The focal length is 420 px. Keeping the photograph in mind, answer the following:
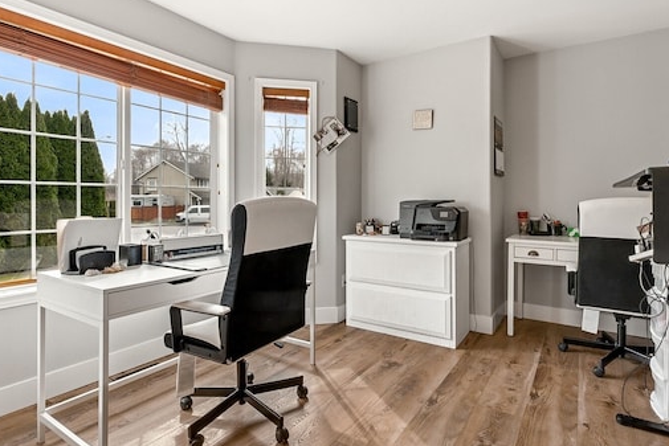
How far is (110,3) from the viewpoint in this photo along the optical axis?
2618 millimetres

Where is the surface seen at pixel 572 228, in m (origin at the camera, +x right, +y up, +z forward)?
(2.04, -0.04, 3.55)

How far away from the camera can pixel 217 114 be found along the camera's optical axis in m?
3.49

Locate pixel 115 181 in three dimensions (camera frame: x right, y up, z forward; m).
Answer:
(-1.46, 0.28, 2.80)

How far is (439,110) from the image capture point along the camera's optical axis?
3.61 metres

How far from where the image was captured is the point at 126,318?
2.79 m

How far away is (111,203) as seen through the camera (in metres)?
2.80

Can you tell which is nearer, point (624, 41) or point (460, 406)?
point (460, 406)

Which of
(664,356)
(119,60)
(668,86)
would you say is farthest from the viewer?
(668,86)

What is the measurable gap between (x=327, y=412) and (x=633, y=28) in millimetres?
3562

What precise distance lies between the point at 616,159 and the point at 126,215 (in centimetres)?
383

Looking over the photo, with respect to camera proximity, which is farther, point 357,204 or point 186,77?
point 357,204

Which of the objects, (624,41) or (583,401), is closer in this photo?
(583,401)

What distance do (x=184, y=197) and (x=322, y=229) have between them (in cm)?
119

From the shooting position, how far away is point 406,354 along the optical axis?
307 cm

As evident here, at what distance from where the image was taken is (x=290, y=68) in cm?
363

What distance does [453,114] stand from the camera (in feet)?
11.6

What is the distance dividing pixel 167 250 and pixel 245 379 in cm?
83

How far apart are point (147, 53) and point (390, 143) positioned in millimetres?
2150

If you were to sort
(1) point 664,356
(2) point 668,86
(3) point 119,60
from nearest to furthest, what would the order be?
(1) point 664,356, (3) point 119,60, (2) point 668,86

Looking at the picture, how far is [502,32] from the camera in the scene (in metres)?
3.24

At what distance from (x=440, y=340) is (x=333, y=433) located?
138cm

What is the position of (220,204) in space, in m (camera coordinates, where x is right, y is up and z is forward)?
(-0.95, 0.16, 3.51)
